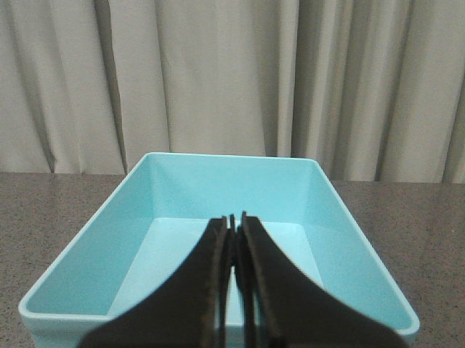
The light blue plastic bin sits 528 millimeters from the camera.
